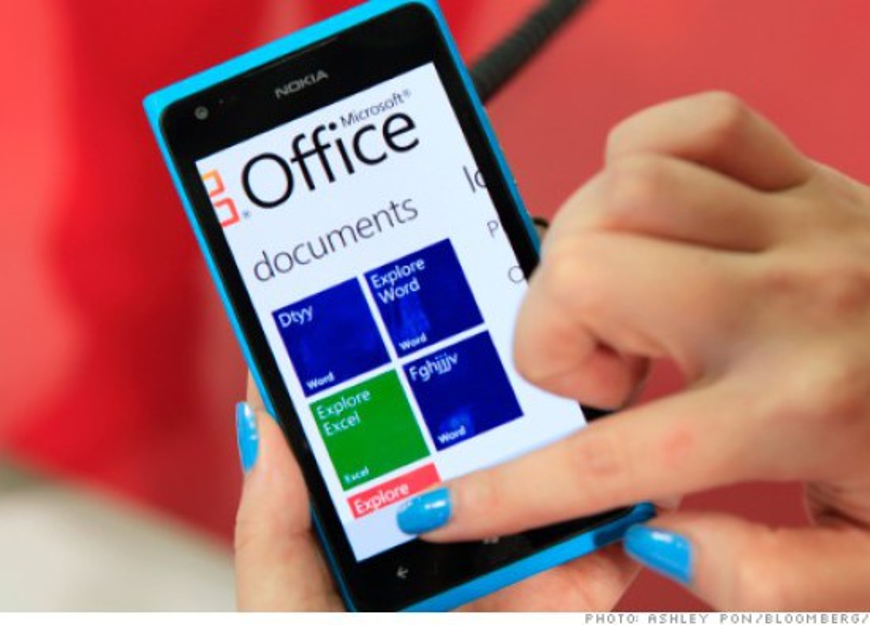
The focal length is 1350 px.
Can u tell how long the phone screen is roughly 10.2 cm
To pick up the phone screen, how wide is it across? roughly 5.7 cm
